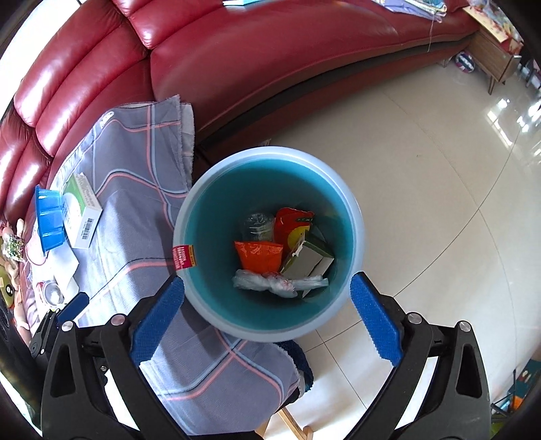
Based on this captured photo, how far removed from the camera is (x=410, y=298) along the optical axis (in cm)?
52.4

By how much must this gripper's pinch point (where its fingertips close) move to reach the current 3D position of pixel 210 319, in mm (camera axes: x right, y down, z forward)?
(-69, 84, 92)

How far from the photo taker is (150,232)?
0.842 feet

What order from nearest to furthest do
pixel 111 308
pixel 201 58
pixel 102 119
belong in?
pixel 111 308 < pixel 102 119 < pixel 201 58

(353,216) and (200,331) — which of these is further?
(200,331)

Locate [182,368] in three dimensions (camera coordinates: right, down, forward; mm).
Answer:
(-92, 163, 169)

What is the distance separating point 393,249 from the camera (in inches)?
22.67

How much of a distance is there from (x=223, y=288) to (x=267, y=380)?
0.529ft

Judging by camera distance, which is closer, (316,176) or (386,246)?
(316,176)

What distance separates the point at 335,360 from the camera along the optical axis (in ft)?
1.75

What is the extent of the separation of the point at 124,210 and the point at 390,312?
0.30m

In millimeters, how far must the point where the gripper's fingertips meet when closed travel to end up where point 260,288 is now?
202

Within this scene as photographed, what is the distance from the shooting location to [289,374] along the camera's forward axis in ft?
0.92

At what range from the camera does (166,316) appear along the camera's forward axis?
8.4 cm

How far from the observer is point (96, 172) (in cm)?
27.1

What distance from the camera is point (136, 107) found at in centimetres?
34.8

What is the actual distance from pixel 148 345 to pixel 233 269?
30.8cm

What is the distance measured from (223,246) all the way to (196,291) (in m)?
0.12

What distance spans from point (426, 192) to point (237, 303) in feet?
2.34

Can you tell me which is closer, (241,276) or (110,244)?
(110,244)

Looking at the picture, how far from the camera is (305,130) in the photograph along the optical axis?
736mm

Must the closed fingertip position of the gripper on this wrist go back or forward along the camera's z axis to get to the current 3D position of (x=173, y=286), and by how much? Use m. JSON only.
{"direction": "back", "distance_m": 0.034}

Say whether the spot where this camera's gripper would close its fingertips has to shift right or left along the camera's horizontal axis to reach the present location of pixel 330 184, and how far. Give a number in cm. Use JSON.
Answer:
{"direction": "right", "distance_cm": 7.3}

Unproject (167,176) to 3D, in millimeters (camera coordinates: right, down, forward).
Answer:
(-204, -86, 384)

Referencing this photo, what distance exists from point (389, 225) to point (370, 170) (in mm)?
201

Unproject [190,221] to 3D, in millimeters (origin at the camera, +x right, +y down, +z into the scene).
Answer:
(-104, 4, 270)

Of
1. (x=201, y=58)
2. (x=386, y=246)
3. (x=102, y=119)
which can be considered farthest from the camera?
(x=386, y=246)
